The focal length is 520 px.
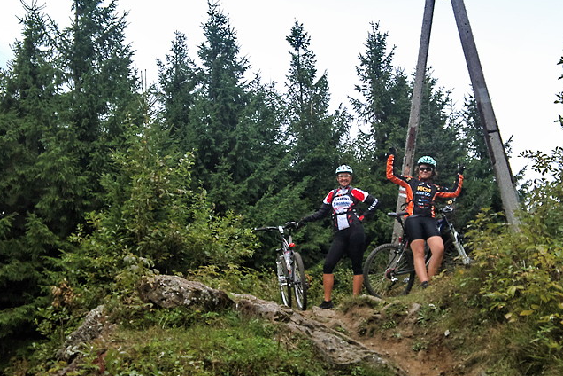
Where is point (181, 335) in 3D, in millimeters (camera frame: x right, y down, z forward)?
(-1023, 1514, 5330)

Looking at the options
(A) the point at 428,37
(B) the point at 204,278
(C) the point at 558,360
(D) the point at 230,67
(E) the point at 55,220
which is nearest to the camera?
(C) the point at 558,360

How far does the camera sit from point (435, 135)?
18.2 metres

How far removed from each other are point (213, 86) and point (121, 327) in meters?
15.6

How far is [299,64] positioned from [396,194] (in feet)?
23.9

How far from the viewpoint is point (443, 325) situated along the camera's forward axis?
20.2 feet

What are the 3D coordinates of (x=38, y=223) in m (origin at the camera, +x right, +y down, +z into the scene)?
(-6.18, 0.91, 13.25)

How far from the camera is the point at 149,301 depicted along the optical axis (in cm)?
642

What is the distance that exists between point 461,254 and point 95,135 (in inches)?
487

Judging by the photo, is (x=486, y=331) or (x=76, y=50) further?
(x=76, y=50)

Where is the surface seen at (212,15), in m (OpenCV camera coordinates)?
(-2.88, -7.13, 21.64)

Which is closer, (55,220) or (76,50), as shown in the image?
(55,220)

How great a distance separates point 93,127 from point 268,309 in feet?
40.2

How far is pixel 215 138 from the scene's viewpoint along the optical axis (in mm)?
18499

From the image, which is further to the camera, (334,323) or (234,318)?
(334,323)

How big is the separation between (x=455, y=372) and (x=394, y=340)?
1286mm

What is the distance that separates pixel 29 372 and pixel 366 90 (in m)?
18.0

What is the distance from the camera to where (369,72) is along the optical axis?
22814mm

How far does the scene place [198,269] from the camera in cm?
897

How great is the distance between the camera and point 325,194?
64.7 feet

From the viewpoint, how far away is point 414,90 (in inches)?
440

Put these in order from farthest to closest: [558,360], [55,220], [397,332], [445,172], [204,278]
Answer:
[445,172] → [55,220] → [204,278] → [397,332] → [558,360]

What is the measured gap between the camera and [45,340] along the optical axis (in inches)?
449
